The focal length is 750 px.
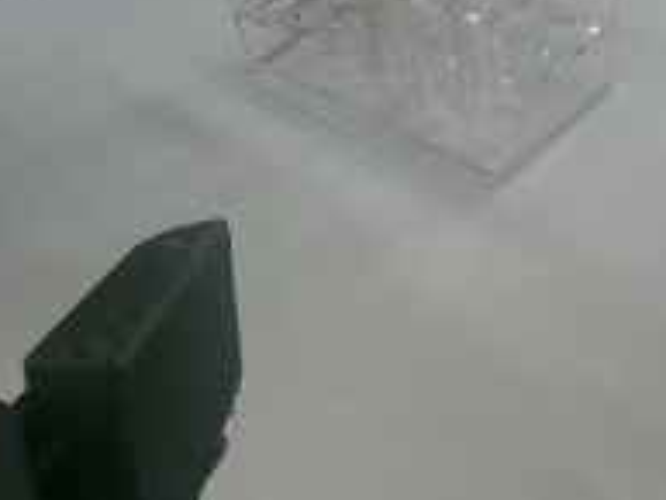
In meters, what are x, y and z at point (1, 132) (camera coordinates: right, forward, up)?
(-0.154, 0.376, 0.055)

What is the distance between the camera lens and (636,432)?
0.658ft

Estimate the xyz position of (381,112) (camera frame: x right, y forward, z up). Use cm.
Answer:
(2.1, 32.0, 5.8)

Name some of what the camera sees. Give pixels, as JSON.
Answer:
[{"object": "clear rack", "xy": [436, 8]}]

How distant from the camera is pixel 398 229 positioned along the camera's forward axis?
27.8 centimetres

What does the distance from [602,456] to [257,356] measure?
11.3 centimetres

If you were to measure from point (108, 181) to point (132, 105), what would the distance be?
5.7 cm

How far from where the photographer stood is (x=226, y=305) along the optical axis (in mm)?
96

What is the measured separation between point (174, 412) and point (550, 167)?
0.769 ft

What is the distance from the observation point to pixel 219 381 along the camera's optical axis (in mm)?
93

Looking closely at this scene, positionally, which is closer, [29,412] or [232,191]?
[29,412]

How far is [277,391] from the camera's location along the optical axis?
237 mm

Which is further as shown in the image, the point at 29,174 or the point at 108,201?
the point at 29,174

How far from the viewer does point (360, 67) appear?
0.308 meters

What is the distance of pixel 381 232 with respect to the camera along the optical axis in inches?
10.97

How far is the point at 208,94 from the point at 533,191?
0.168 m

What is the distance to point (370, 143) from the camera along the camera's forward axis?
31.8 cm

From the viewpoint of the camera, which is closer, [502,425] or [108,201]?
[502,425]
